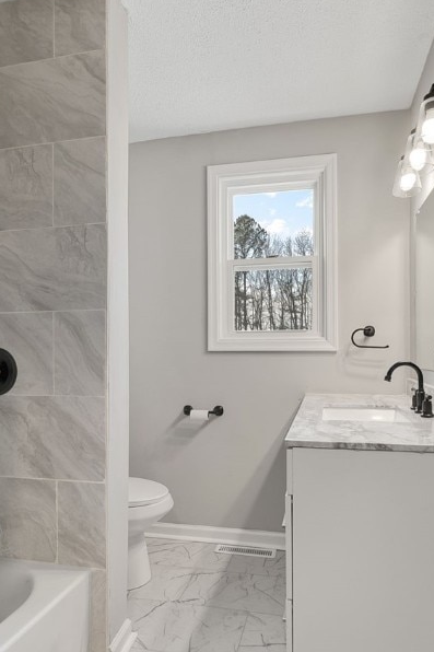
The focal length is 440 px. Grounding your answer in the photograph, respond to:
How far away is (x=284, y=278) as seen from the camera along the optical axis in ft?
8.84

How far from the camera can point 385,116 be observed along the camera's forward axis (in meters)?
2.51

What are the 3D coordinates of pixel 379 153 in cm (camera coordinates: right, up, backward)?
(91, 95, -250)

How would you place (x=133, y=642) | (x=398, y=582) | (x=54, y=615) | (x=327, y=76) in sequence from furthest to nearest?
(x=327, y=76) > (x=133, y=642) > (x=54, y=615) > (x=398, y=582)

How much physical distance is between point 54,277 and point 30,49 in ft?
2.83

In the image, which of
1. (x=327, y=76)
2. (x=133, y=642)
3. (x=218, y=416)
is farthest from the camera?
(x=218, y=416)

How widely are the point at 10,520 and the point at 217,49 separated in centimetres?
215

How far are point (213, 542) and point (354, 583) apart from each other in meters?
1.60

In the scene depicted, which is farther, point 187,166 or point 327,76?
point 187,166

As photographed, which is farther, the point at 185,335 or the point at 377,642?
the point at 185,335

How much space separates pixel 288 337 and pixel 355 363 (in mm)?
414

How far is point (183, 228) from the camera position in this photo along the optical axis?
2.80 metres

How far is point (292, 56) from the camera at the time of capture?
2.09 meters

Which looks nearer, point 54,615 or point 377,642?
point 377,642

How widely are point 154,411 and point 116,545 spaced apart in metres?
1.18

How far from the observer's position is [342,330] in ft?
8.20

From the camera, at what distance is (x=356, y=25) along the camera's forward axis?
1.89 m

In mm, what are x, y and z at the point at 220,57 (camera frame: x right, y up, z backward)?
(19, 1221, -2115)

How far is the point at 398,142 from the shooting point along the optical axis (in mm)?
2494

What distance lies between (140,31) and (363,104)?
1204 mm

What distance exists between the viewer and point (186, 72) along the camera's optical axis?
2239 millimetres

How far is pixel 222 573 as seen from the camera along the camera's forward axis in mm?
2192

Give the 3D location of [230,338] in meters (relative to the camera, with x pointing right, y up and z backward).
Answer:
(0.08, -0.08, -2.71)
